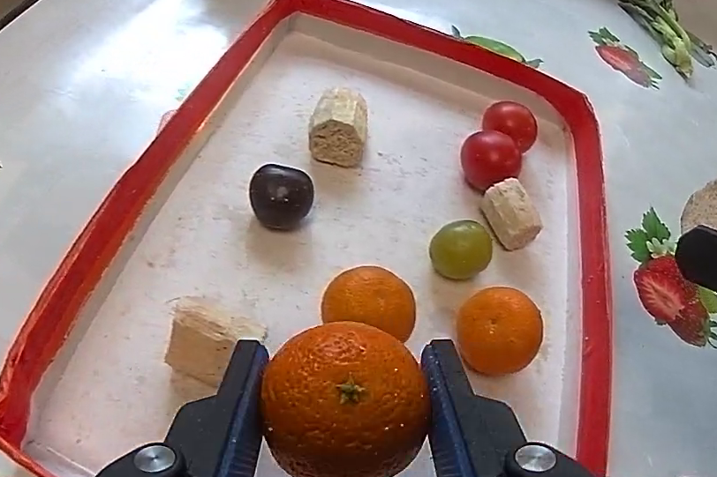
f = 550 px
the green grape seen at [460, 251] width across ... 2.8 cm.
the green grape seen at [460, 251] distance to camera ... 22.5 cm.
